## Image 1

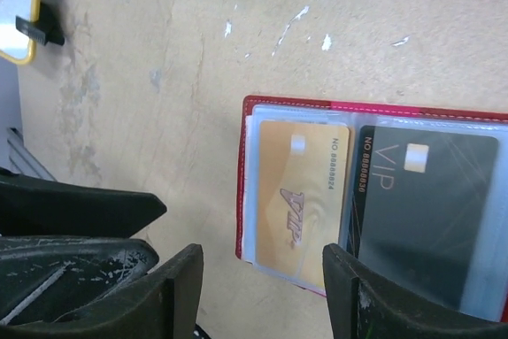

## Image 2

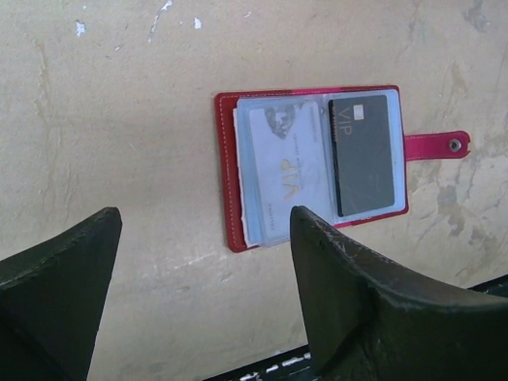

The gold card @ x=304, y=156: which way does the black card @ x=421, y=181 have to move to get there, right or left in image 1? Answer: left
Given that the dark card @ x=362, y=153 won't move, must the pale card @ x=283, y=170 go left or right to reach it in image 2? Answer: right
